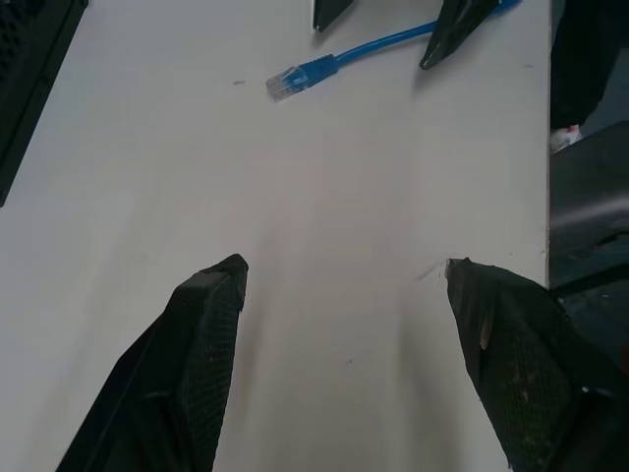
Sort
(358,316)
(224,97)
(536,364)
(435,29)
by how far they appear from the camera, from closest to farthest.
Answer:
1. (536,364)
2. (358,316)
3. (435,29)
4. (224,97)

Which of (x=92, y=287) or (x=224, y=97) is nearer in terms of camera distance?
(x=92, y=287)

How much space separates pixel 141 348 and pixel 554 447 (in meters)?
0.07

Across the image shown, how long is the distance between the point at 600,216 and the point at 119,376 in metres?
0.36

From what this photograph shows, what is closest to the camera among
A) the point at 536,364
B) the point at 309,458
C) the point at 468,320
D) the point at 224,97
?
the point at 536,364

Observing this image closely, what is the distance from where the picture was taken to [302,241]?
0.17 m

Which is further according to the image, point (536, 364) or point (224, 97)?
point (224, 97)

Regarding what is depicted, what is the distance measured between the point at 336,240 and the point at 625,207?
272 millimetres

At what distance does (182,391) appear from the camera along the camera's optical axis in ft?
0.20

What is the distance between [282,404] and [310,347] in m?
0.02

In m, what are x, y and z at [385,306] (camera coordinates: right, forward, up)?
(0.028, 0.151, -0.027)

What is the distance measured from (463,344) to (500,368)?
18 millimetres

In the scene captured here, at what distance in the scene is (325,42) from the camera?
226 mm

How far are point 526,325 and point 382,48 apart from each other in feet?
0.64

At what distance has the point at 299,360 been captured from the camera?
0.14 meters

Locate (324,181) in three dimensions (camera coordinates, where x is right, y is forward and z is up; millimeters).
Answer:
(5, 184, 27)

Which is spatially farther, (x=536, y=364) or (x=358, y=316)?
(x=358, y=316)

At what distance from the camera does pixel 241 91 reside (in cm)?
21.6

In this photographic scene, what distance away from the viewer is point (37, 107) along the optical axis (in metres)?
0.22

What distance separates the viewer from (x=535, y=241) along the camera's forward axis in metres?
0.16

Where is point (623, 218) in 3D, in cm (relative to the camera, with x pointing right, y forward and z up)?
(24.9, 30.9, 1.5)

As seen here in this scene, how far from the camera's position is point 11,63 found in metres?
0.21

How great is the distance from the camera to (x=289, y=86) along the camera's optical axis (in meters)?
0.21
